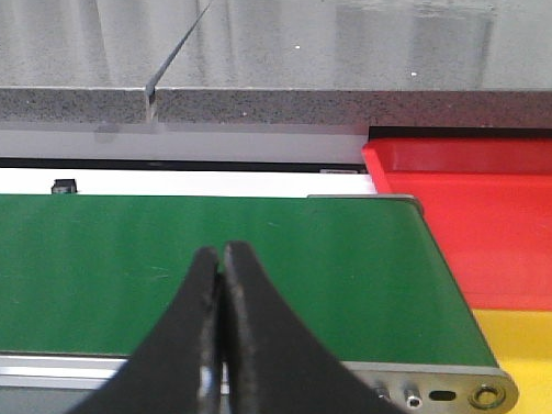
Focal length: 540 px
Question: Guess how far the yellow tray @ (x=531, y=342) is from the lens. [cm]
Answer: 32.9 centimetres

Question: For the tool to point directly at the yellow tray, does it move up or down in the camera picture?
Answer: down

Question: The gripper must shift which way to line up with the yellow tray, left or right?
Answer: right

